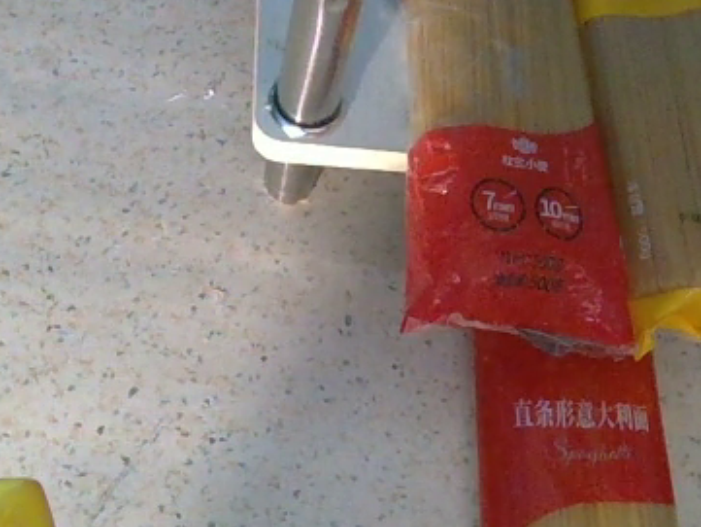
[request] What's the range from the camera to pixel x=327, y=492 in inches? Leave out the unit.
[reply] 12.2
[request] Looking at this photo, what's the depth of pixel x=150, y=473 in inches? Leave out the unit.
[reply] 11.8
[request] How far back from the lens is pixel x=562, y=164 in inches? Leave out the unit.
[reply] 11.1
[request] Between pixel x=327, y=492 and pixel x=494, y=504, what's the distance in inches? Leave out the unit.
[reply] 2.7
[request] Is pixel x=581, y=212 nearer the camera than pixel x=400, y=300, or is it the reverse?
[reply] pixel x=581, y=212
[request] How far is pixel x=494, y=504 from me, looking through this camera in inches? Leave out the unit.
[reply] 12.0
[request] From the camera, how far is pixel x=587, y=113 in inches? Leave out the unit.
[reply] 11.9
